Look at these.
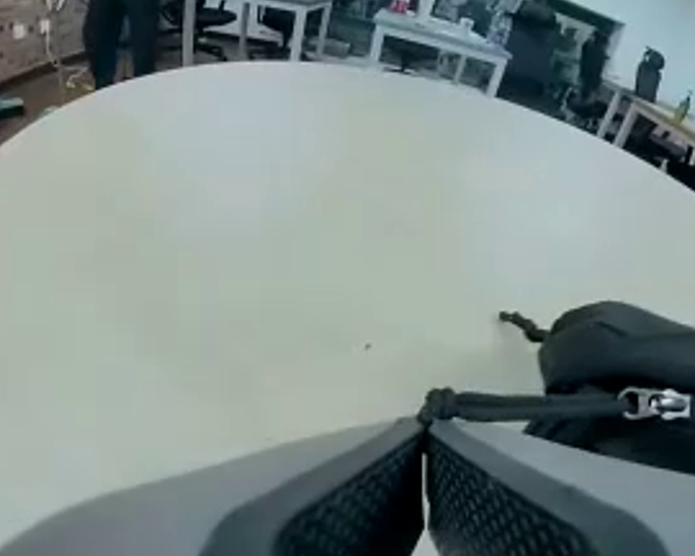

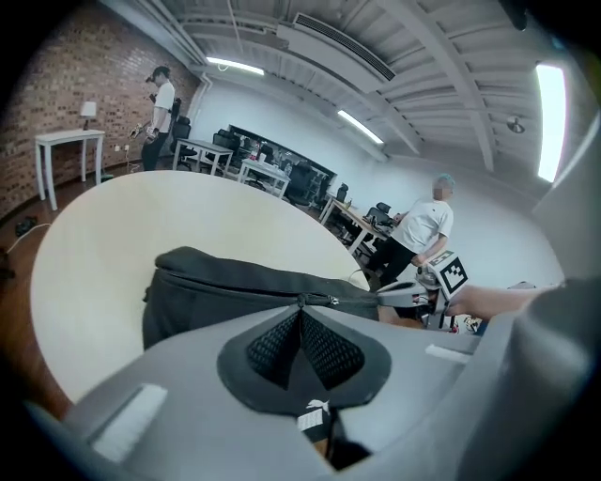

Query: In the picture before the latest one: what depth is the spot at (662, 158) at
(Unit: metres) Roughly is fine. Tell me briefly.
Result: Roughly 2.18 m from the viewpoint.
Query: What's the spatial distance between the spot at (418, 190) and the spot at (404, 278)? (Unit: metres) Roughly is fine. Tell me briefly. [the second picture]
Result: Roughly 1.90 m in a straight line.
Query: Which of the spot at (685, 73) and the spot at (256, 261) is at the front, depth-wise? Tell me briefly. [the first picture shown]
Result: The spot at (256, 261), it seems.
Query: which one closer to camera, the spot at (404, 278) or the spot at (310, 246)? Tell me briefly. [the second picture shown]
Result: It's the spot at (310, 246).
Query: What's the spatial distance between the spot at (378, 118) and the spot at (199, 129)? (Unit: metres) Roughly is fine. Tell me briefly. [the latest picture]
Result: The distance is about 4.65 m.
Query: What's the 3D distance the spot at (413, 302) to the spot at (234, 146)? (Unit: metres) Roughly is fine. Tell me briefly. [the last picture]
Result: Looks like 4.69 m.
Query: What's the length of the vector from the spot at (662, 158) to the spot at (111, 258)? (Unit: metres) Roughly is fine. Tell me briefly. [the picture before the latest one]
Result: The distance is about 3.24 m.
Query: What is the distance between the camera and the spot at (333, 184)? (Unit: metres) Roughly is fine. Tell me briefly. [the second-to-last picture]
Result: Estimated at 0.33 m.
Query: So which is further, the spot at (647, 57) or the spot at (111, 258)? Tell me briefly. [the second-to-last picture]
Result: The spot at (647, 57) is further.
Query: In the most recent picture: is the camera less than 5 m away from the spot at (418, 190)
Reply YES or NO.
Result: YES.
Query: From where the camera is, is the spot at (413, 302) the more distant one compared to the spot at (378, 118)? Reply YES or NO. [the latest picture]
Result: NO.
